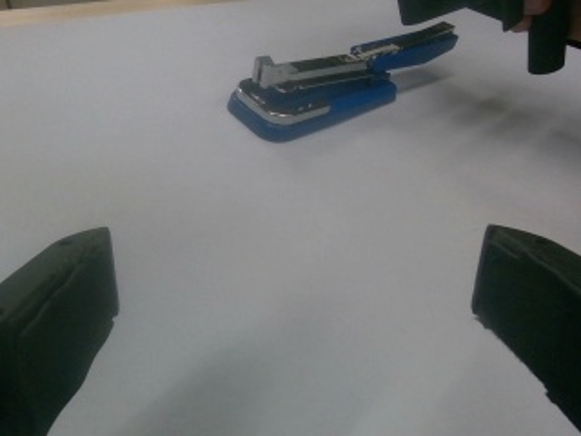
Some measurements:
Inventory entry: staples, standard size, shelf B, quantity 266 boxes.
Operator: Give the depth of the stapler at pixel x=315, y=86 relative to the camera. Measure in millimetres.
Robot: 265 mm
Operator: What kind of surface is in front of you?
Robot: It is a plain, smooth, whitish surface, like a covered tabletop.
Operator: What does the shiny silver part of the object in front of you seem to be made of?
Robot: Shiny metal
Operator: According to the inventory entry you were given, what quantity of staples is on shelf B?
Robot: The entry lists 266 boxes of staples on shelf B.
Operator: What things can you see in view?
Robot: I can see an opened blue stapler, my two dark gripper fingers, and part of a dark object with a hand at the top right.
